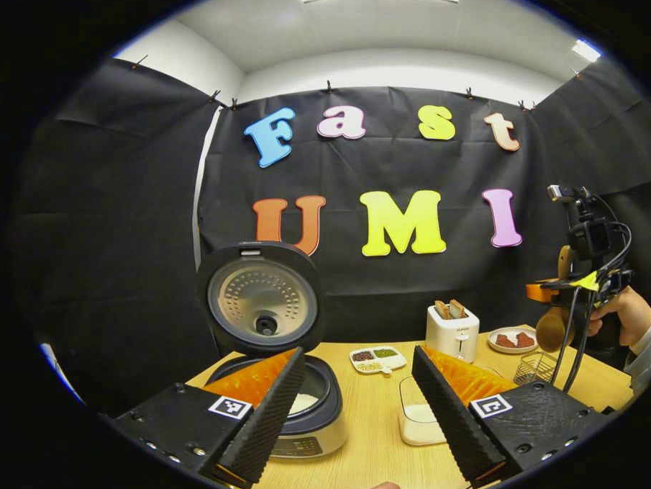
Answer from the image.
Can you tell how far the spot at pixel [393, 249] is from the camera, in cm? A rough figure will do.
84

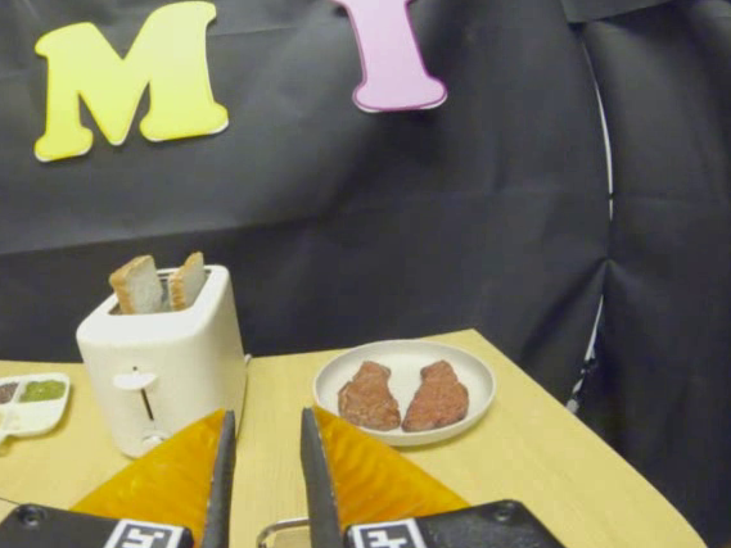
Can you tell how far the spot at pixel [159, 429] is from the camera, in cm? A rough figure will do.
31

